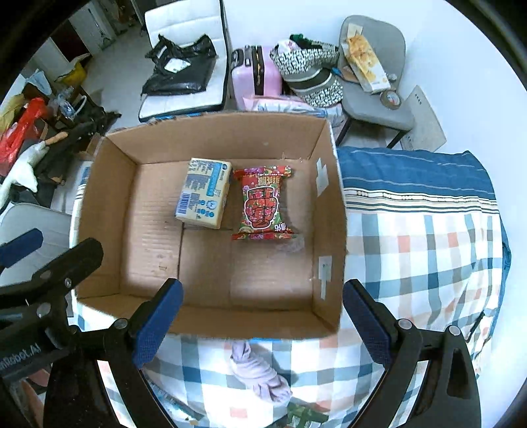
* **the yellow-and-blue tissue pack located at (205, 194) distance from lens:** 0.267 metres.
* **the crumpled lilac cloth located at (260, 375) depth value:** 0.223 metres.
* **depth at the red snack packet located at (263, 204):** 0.275 metres.
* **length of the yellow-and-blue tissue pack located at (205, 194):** 0.095 metres.
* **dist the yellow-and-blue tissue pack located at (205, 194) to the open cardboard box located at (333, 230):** 0.171 metres.
